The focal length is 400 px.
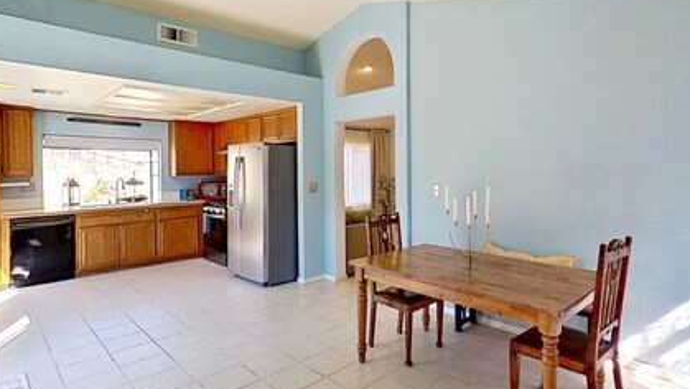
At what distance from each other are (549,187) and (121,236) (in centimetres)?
543

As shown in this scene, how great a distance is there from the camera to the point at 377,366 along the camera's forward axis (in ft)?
9.50

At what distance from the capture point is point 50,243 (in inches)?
212

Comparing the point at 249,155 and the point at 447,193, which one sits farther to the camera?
the point at 249,155

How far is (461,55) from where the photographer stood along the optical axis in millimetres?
3415

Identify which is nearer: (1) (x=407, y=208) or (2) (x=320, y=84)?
(1) (x=407, y=208)

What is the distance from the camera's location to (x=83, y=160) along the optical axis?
6170mm

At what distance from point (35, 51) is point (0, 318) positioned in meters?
2.51

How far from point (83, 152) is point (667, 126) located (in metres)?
6.90

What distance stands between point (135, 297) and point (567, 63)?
15.8 ft

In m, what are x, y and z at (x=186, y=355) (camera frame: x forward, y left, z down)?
(3.25, 1.13, 1.18)

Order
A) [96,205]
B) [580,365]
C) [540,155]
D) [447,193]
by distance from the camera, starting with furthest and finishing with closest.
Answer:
[96,205]
[447,193]
[540,155]
[580,365]

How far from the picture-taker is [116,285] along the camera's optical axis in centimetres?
520

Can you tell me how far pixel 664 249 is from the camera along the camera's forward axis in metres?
2.40

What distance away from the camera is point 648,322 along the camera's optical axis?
2508mm

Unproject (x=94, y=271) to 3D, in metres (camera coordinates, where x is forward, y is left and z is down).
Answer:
(5.76, 3.17, 0.96)

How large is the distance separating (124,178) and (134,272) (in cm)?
158

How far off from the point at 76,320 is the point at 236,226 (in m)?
1.77

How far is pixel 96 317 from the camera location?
4.16 meters

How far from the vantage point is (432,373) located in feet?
9.05

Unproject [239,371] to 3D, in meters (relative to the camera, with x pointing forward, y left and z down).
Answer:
(2.95, 0.69, 1.21)

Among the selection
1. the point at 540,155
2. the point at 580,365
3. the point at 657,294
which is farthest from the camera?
the point at 540,155

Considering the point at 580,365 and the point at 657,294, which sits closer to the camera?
the point at 580,365
